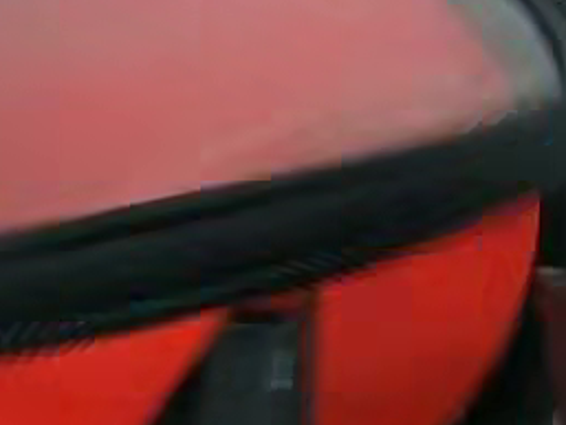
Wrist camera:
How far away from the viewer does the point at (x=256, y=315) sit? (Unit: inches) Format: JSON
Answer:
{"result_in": 3.1}
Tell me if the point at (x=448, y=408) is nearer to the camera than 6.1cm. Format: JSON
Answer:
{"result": false}
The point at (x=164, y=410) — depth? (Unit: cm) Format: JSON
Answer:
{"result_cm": 7.0}
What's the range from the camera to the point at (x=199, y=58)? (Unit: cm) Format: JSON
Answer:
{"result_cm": 15.7}
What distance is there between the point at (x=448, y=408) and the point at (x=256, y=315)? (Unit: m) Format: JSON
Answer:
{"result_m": 0.056}
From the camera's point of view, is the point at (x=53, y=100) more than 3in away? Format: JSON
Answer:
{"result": true}
